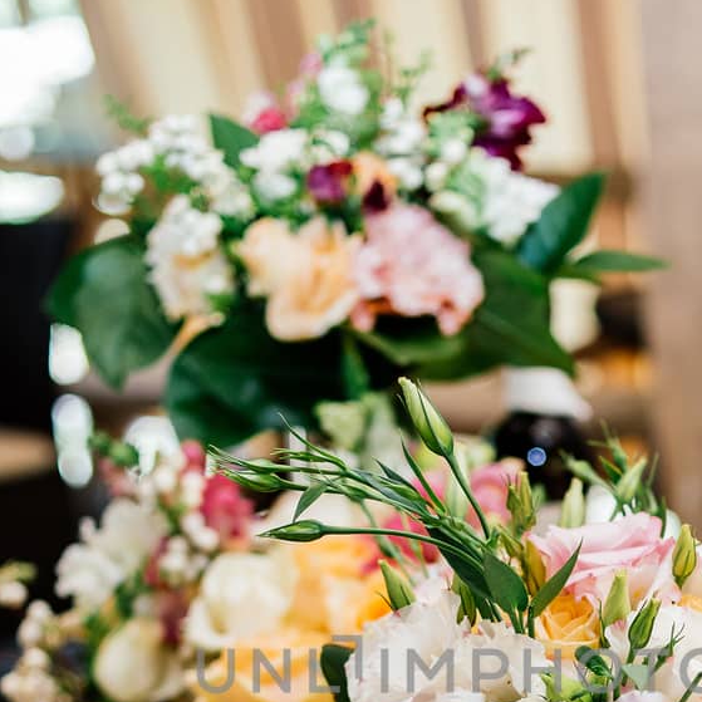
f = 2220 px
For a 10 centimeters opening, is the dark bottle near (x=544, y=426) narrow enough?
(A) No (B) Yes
(B)
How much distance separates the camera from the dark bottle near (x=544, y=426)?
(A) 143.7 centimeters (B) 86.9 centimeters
(A)
